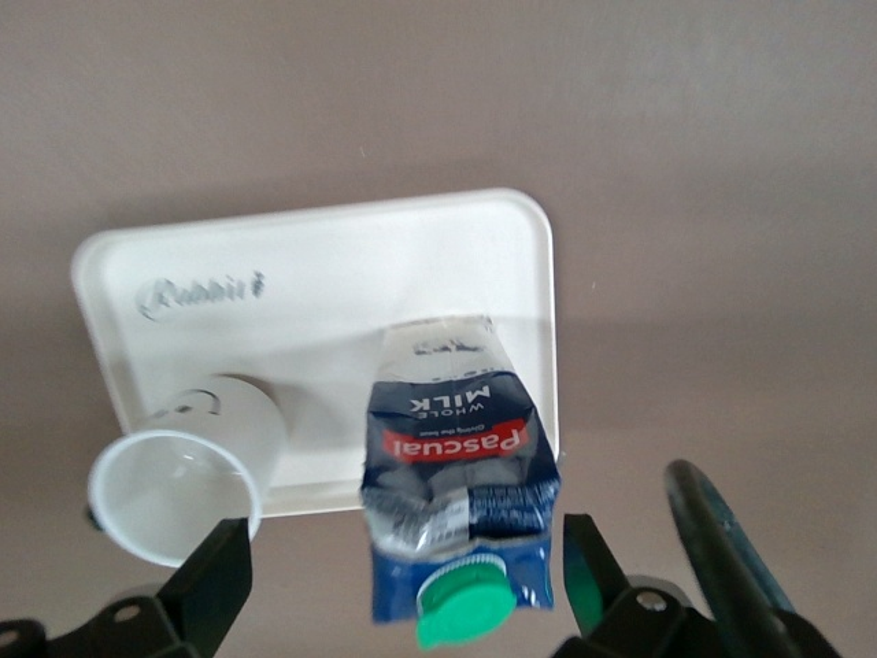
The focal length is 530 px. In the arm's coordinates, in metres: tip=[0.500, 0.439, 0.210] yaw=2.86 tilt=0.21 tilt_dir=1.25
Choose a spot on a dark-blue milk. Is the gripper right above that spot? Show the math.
Dark-blue milk: pixel (461, 466)
Where the gripper would land: (408, 502)
Error right in the image: about 0.019 m
Error up in the image: about 0.003 m
Image right, in the arm's axes = (cos(yaw), sin(yaw)) = (cos(2.86), sin(2.86)) = (-0.961, 0.278)
Image up, in the arm's axes = (-sin(yaw), cos(yaw)) = (-0.278, -0.961)
Move = error right * image right + error up * image up = 0.019 * (-0.961, 0.278) + 0.003 * (-0.278, -0.961) = (-0.019, 0.002) m
New position = tip + move = (0.500, 0.439) + (-0.019, 0.002) = (0.481, 0.441) m
Distance to move = sqrt((-0.019)^2 + 0.002^2) = 0.019 m
Lined up (within 0.02 m)? 0.019 < 0.02, so yes
